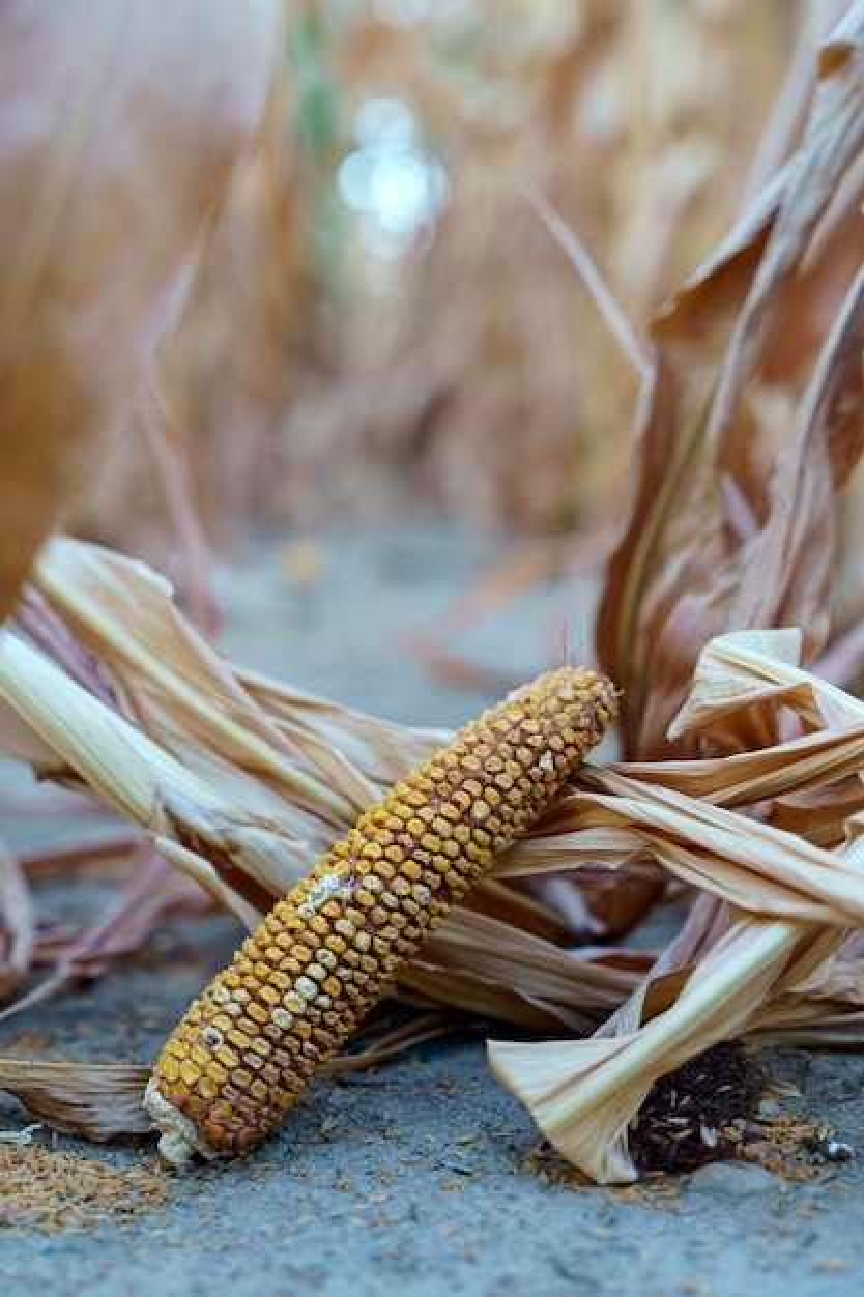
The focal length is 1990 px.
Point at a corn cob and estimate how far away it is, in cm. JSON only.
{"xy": [365, 916], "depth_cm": 54.0}
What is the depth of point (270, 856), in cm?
60.4
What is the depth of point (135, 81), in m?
0.443
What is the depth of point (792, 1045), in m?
0.607
